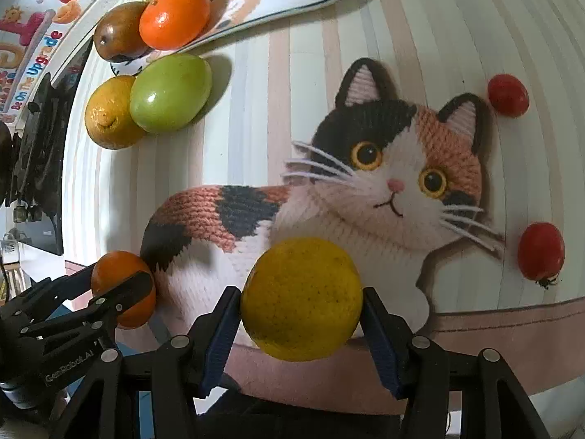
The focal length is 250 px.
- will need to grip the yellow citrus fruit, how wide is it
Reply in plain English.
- About 5.2 cm across.
